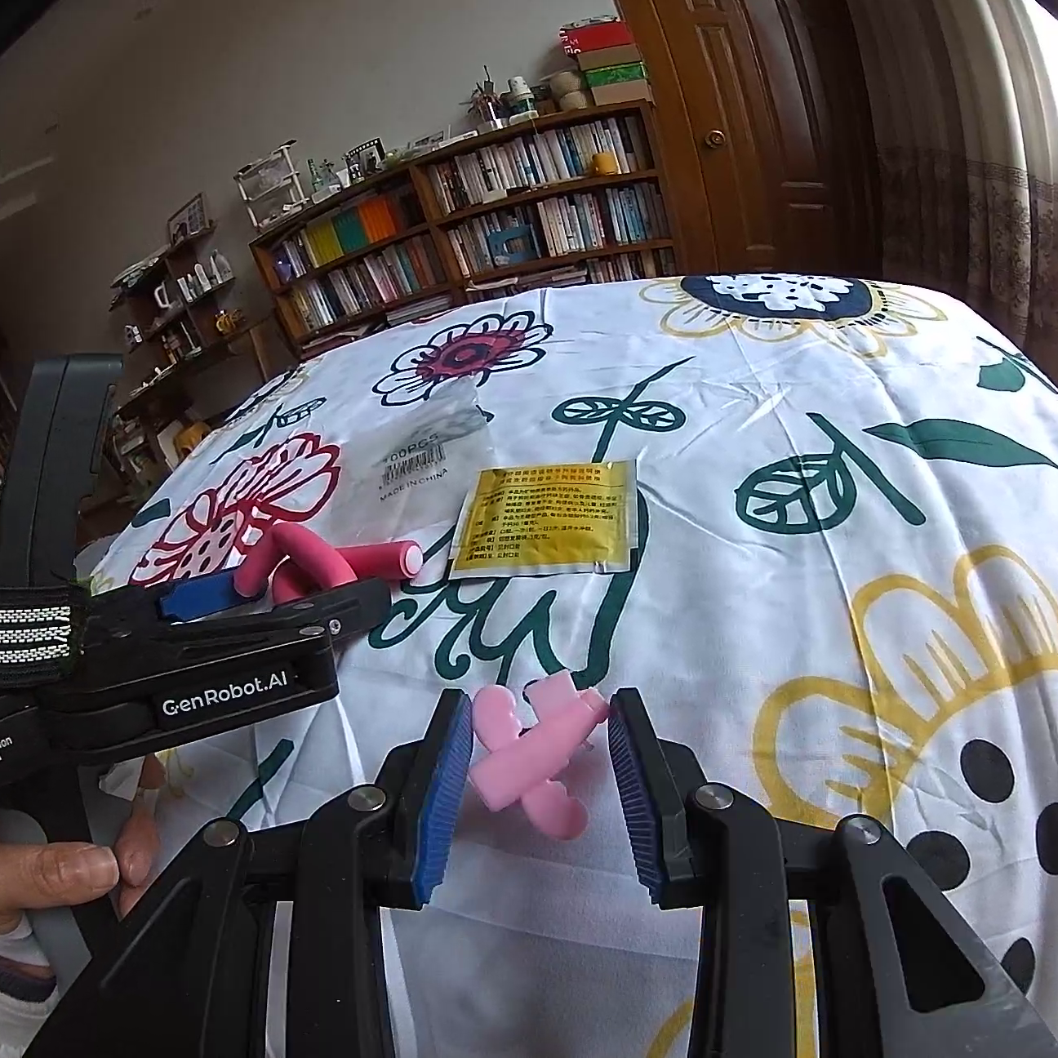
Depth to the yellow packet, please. 19.5 cm, roughly.
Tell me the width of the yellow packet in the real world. Looks like 7.2 cm.
